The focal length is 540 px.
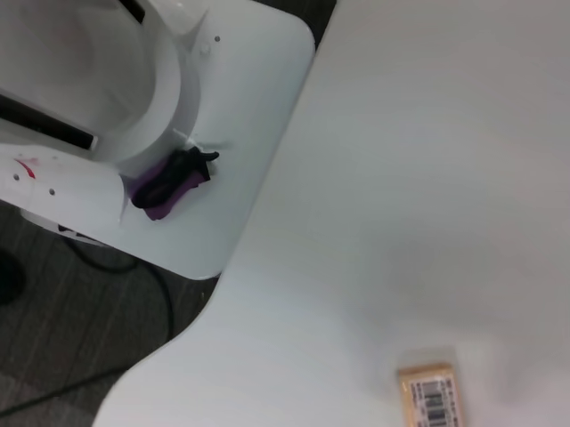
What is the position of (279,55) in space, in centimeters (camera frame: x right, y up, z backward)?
(-1.5, 20.8, -70.5)

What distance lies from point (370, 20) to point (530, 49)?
67 millimetres

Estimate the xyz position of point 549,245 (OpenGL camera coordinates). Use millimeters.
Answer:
(105, -13, -221)

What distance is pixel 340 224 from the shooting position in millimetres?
229

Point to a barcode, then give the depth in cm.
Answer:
(435, 396), 21.0 cm

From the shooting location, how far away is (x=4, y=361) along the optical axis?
1.04 meters

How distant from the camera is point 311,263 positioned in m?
0.23

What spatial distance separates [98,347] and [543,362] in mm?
949

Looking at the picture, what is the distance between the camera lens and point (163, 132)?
26.37 inches

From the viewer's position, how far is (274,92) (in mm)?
703

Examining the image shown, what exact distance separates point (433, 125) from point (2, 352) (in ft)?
3.47

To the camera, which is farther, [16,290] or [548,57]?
[16,290]

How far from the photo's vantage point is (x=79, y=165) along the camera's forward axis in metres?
0.72

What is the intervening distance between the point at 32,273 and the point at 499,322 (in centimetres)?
100.8

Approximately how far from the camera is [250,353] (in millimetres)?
228

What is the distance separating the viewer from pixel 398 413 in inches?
8.74

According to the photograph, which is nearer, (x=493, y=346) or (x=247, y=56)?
(x=493, y=346)

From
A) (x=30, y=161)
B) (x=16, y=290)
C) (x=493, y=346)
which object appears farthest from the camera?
(x=16, y=290)
